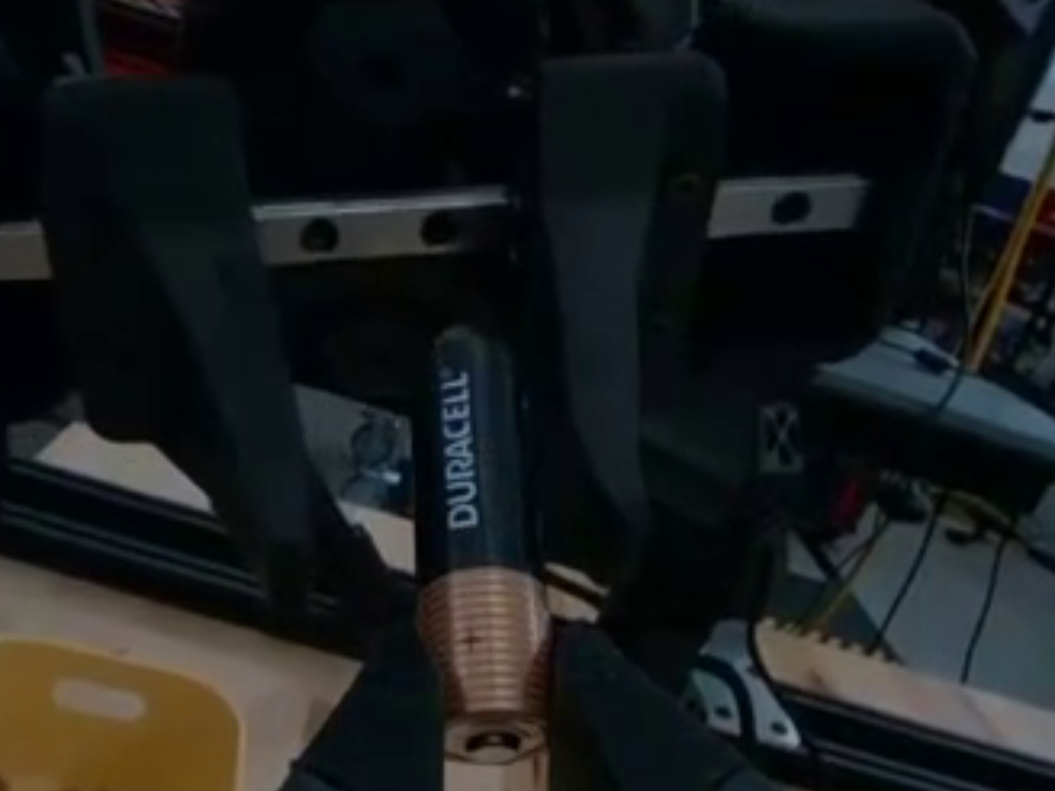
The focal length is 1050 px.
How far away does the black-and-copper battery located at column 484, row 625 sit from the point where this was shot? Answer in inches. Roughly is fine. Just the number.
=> 4
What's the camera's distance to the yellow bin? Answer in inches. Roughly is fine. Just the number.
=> 15
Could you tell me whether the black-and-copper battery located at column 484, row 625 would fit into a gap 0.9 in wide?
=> yes
